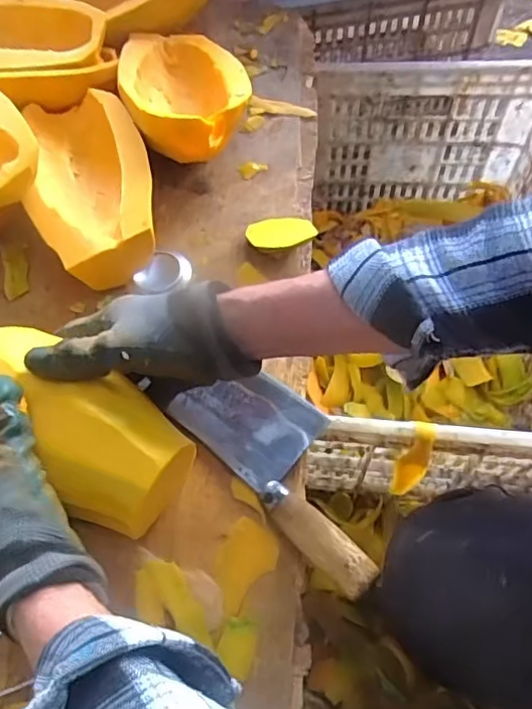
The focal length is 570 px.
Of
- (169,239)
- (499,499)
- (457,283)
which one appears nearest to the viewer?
(457,283)

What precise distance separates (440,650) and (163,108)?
561 mm

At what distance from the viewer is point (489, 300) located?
0.33m

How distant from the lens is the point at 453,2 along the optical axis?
0.90 meters

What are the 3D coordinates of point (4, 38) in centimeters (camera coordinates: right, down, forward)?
(-28.9, -34.7, 62.2)

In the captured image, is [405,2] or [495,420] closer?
[495,420]

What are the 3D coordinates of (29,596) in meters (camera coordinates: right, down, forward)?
(-0.124, 0.128, 0.286)

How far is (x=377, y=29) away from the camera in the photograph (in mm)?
935

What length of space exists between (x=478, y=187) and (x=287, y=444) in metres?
0.65

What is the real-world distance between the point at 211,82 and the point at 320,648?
67.2 cm

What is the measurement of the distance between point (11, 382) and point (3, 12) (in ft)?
1.57

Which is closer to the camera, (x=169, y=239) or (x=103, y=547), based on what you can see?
(x=103, y=547)

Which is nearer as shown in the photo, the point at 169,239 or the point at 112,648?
the point at 112,648

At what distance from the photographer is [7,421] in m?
0.34

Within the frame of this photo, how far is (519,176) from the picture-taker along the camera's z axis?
0.89 metres

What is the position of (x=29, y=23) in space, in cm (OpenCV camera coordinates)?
(-25.7, -35.7, 61.5)

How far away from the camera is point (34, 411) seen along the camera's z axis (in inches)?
13.85

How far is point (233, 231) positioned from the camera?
577 mm

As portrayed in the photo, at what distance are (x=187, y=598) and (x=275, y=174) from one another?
0.43 metres

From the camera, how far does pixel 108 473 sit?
35.9 centimetres

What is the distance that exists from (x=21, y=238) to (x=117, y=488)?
30.8 centimetres

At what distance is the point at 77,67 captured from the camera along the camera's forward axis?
0.58m

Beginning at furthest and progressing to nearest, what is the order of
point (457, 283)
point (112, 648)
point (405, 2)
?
point (405, 2) > point (457, 283) > point (112, 648)
